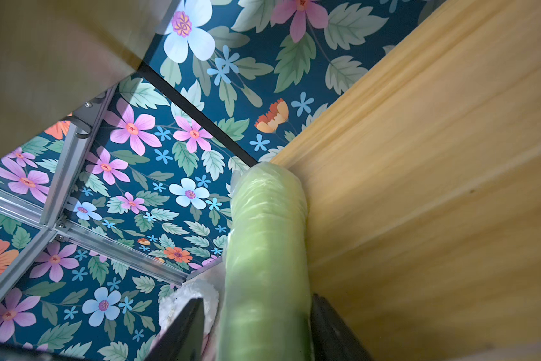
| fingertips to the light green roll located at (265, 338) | 1.2 centimetres |
